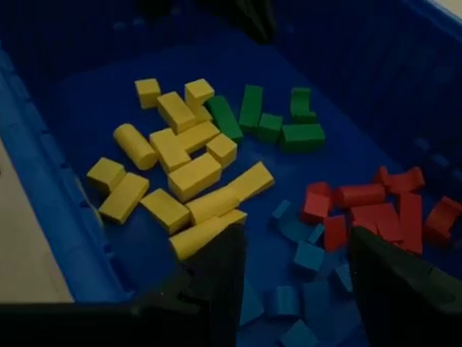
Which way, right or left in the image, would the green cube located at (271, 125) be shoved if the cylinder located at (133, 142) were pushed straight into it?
Right
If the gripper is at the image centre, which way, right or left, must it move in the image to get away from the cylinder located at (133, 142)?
Right
